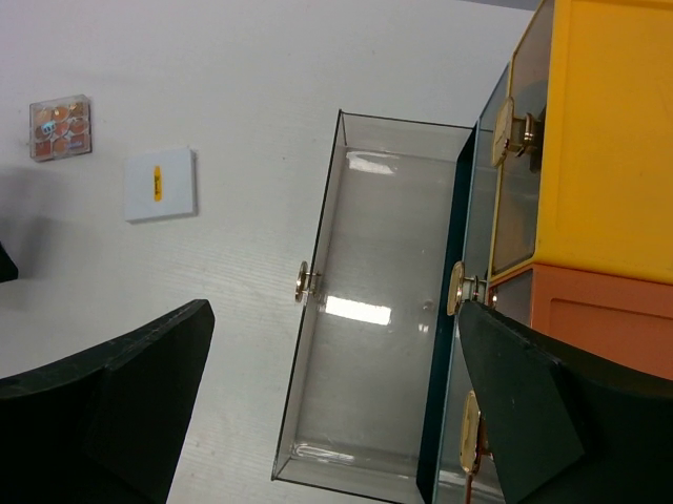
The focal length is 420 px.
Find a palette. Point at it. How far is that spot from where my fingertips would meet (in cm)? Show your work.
Where the fingertips would meet: pixel (332, 308), depth ≈ 14.9 cm
Palette: pixel (59, 121), depth ≈ 47.2 cm
Forward = object depth - fingertip depth = 47.2 - 14.9 = 32.3 cm
Right of the fingertips ≈ -31.5 cm
Down from the fingertips ≈ -17.0 cm
Distance = √(forward² + right² + down²) = √(32.3² + (-31.5)² + (-17.0)²) = 48.2 cm
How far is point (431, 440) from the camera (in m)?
0.378
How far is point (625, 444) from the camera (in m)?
0.062
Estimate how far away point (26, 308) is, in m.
0.430
